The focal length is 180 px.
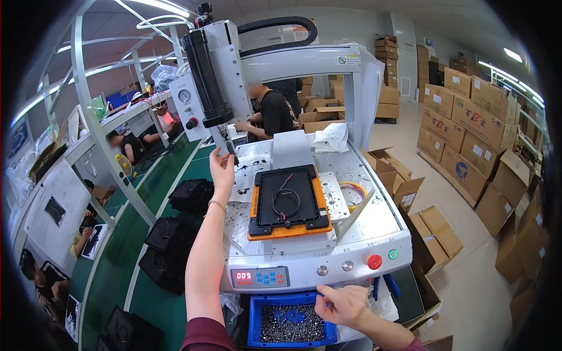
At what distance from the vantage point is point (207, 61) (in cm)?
31.3

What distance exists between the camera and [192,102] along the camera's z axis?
48.8 cm

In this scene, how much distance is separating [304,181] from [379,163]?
90.1 cm

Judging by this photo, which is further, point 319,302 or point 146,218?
point 146,218

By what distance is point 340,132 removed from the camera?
624 millimetres

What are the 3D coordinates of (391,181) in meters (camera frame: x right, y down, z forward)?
(0.637, -0.026, 0.894)

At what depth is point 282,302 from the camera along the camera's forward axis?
0.370 metres

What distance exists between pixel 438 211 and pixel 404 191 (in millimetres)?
517

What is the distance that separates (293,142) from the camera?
1.972 feet

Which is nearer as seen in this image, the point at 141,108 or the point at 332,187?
the point at 332,187

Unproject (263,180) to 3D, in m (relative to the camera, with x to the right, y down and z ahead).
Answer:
(-0.040, -0.013, 0.424)

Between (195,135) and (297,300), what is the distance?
1.909 ft

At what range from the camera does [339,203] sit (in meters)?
0.349

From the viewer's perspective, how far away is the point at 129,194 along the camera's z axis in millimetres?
565

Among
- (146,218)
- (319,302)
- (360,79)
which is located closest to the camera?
(319,302)

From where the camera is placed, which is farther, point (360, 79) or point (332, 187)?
point (360, 79)

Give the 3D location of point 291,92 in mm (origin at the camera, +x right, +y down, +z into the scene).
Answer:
(144, -1193, 2069)

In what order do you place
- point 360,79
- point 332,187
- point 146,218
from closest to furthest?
point 332,187, point 360,79, point 146,218

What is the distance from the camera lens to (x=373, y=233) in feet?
1.053

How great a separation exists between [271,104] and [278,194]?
0.934 metres

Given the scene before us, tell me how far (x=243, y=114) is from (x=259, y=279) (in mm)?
403

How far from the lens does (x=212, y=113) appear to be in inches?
15.15

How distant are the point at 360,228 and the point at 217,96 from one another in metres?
0.432
